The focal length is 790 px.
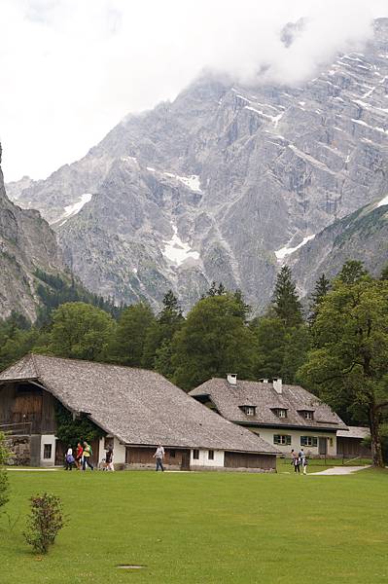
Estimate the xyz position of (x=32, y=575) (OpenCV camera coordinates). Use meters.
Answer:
(-4.10, 7.19, 20.08)

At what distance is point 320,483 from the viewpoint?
49094 millimetres

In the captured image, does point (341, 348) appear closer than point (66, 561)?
No

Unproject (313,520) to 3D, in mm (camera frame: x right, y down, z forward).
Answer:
(4752, 9060, 31438)

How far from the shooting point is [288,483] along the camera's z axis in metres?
47.8

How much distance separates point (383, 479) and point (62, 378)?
25895mm

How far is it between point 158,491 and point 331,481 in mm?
16955

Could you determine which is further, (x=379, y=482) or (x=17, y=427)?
(x=17, y=427)

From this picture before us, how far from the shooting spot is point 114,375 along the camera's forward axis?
67688 millimetres

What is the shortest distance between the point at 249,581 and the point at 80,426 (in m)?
40.1

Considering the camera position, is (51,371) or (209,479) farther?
(51,371)

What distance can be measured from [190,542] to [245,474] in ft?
99.5

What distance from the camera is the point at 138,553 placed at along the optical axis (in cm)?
2373

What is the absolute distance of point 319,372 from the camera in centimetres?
7225

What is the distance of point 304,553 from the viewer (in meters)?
24.3

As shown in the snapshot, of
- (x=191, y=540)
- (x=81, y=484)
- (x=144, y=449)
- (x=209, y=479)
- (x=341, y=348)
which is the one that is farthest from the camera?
(x=341, y=348)

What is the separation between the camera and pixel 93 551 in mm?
23859

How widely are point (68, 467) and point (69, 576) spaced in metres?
32.4

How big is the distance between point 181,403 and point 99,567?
1850 inches

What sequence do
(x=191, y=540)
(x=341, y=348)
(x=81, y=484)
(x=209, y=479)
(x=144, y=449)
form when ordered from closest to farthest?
(x=191, y=540)
(x=81, y=484)
(x=209, y=479)
(x=144, y=449)
(x=341, y=348)

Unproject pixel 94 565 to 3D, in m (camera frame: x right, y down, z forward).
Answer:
(-2.73, 7.54, 21.78)

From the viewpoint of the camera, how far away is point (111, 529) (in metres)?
27.6

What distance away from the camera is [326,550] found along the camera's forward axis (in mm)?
24922
